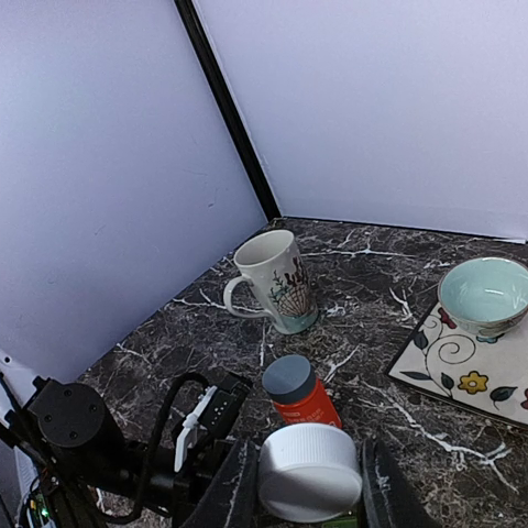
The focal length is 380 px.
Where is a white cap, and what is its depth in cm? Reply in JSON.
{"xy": [309, 466], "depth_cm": 8.0}
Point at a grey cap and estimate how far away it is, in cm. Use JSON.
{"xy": [289, 376], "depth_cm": 35.0}
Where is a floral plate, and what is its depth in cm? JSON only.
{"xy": [512, 378], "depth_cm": 35.9}
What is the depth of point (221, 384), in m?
0.290
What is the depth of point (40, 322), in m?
0.640
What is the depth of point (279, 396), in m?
0.336
